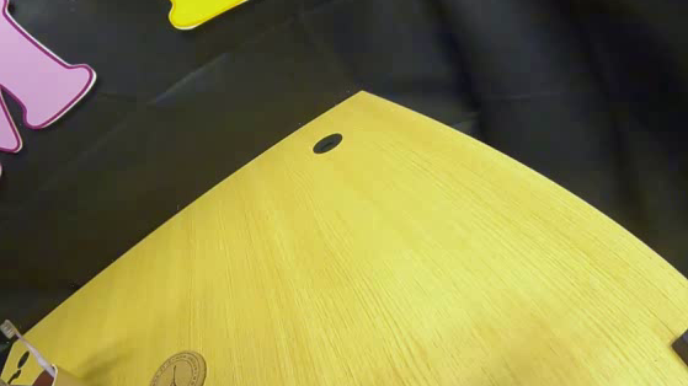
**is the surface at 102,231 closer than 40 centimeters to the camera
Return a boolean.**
false

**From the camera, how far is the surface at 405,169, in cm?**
45.6 centimeters

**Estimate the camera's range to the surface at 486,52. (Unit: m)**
0.584 meters

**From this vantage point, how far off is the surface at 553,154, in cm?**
60.4 centimeters

